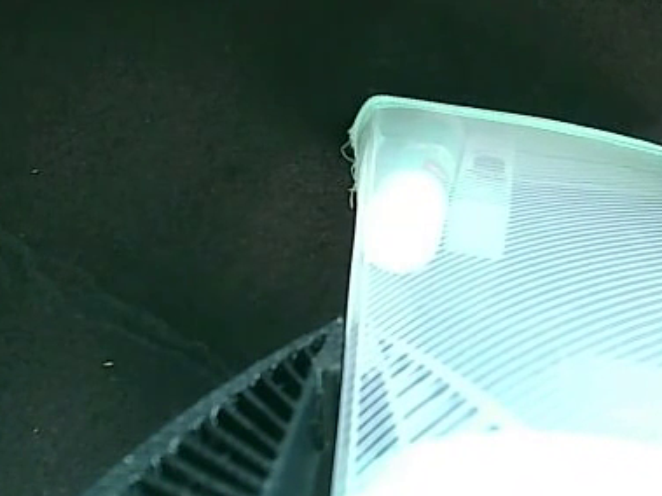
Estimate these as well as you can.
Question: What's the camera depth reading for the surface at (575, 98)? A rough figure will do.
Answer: 0.25 meters

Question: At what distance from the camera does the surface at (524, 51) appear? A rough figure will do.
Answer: 0.25 meters

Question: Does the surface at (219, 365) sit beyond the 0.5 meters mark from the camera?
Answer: no

